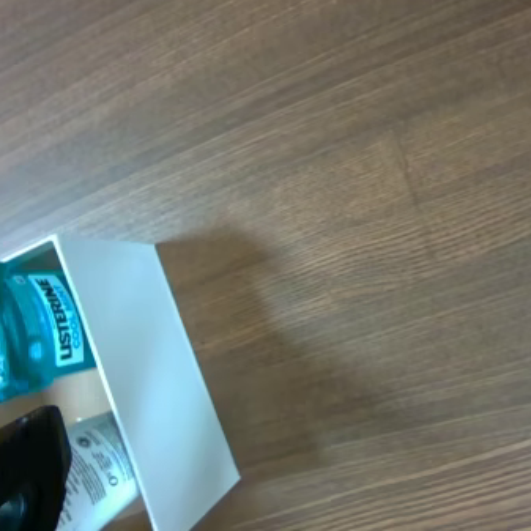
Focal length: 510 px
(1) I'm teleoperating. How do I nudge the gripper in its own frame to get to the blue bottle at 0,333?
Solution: Move the gripper 16.7 cm to the left, 7.7 cm down and 14.4 cm forward.
